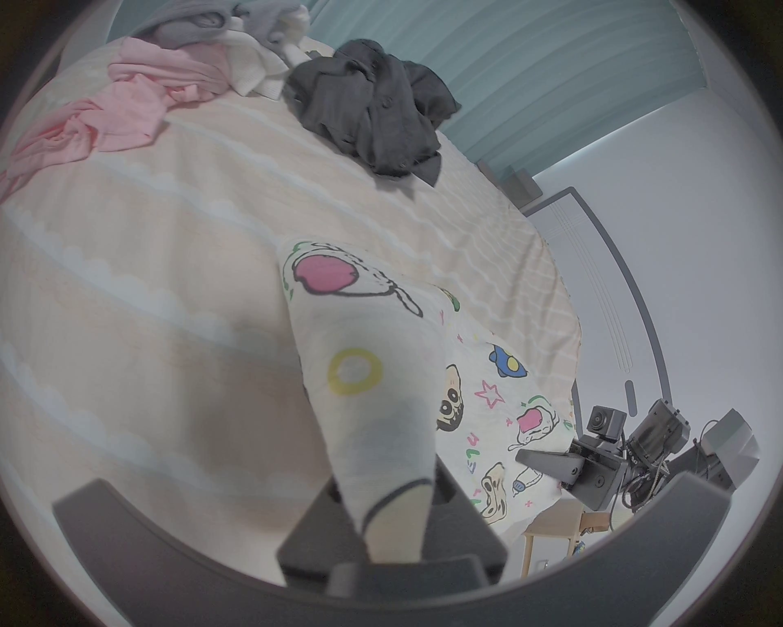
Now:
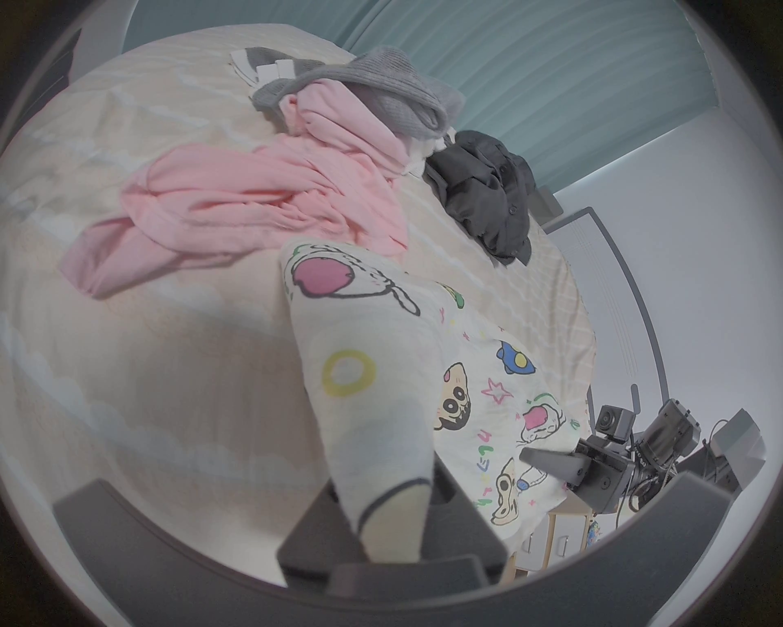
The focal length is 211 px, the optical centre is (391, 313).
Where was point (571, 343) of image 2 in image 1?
[547, 329]
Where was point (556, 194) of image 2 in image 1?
[535, 176]
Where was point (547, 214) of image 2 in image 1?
[525, 197]
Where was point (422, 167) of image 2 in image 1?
[278, 88]
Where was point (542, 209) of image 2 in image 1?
[519, 192]
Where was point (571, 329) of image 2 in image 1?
[547, 311]
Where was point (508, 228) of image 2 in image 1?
[384, 127]
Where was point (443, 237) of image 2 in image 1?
[263, 138]
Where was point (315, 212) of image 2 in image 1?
out of view
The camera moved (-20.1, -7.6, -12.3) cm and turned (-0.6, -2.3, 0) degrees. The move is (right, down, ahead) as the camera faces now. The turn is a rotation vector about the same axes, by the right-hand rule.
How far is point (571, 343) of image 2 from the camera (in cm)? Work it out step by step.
In image 1: (547, 329)
Lens distortion: too large to triangulate
Estimated depth ≈ 66.6 cm
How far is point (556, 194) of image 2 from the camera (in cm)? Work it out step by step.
In image 1: (535, 176)
Lens distortion: too large to triangulate
Estimated depth ≈ 128.9 cm
